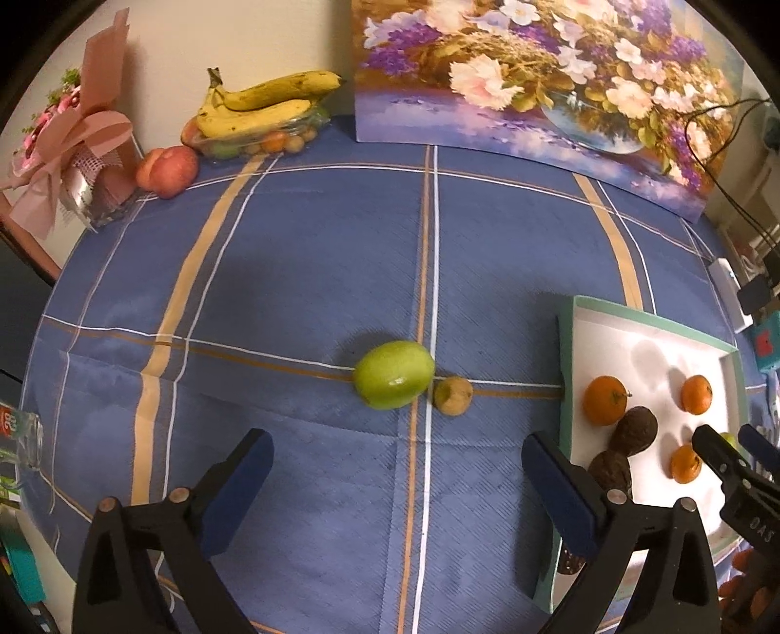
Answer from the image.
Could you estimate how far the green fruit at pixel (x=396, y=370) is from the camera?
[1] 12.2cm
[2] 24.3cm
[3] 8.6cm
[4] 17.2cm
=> 4
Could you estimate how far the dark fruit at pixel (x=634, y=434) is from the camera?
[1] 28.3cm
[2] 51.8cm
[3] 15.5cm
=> 3
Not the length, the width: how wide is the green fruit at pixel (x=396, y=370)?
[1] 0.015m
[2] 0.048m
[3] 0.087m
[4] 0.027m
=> 2
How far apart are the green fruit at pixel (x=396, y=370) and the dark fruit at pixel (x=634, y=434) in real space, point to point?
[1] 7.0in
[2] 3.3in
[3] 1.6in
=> 1
